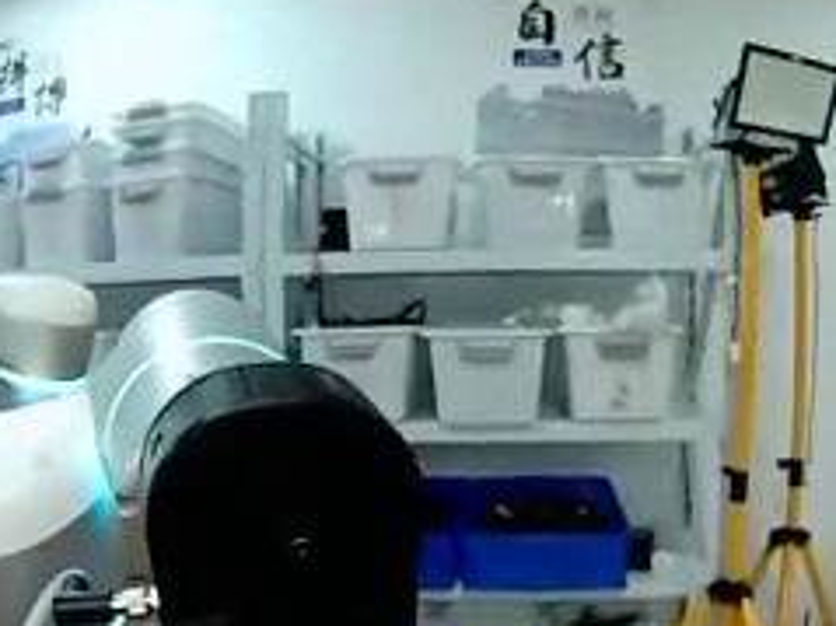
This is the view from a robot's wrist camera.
The white box at (491, 368) — how wide is it in reality (cm)?
Answer:
24
Need depth of the white box at (491, 368) from the camera. Report lengths in cm.
Answer:
171
